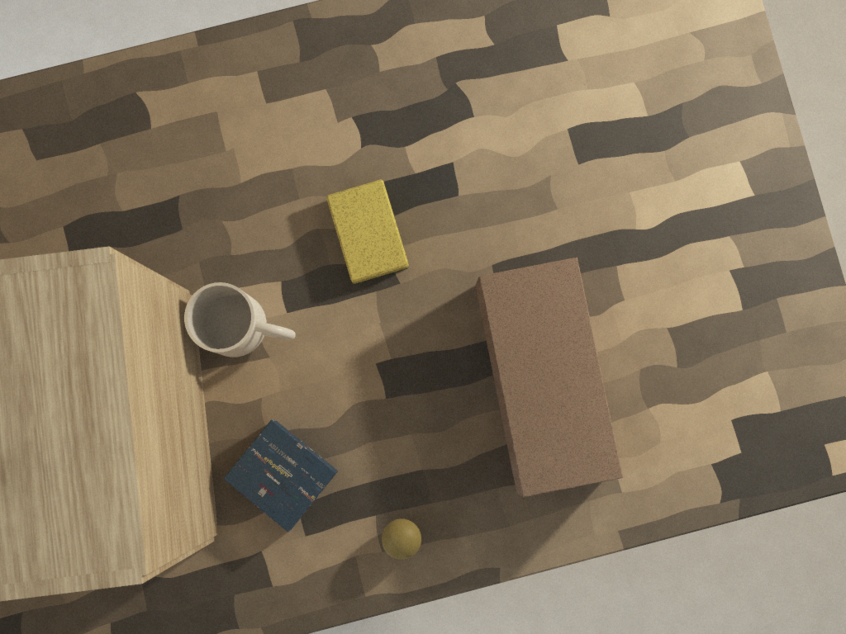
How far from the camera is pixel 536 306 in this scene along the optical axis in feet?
3.558

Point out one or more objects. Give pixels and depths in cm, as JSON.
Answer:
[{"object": "sponge", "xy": [368, 232], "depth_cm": 114.4}, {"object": "ball", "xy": [401, 539], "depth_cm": 110.1}]

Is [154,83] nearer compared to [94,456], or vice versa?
[94,456]

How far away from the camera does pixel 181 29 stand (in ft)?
6.546

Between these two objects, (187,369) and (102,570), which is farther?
(187,369)

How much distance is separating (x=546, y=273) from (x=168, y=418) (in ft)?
1.253

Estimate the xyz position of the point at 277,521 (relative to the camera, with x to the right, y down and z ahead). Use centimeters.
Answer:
(-14.4, 20.3, 111.0)

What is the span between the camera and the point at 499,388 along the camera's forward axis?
43.50 inches

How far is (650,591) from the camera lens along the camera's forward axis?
1908 mm

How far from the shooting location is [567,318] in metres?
1.084

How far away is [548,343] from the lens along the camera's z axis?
1.081 metres

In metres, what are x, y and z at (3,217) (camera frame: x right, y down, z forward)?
(-0.438, -0.104, 1.169)

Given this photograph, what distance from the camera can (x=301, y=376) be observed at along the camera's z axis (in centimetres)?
115.5

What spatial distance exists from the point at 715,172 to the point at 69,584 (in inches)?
29.56

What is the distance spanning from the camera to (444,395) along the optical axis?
3.784 ft

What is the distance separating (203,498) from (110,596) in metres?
0.156

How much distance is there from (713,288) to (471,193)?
27.0 cm

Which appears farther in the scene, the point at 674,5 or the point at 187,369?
the point at 674,5
